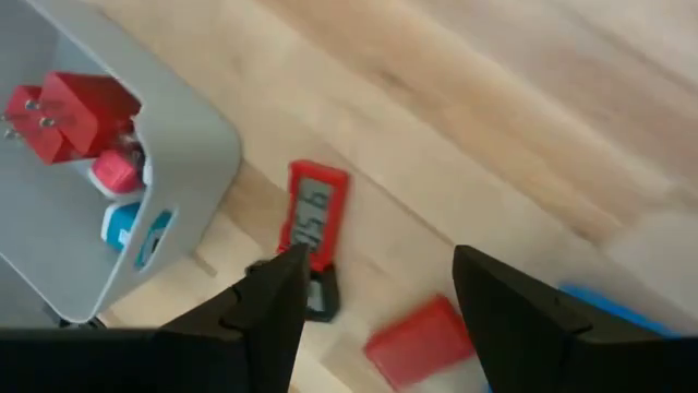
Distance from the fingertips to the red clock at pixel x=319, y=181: 11.3 centimeters.
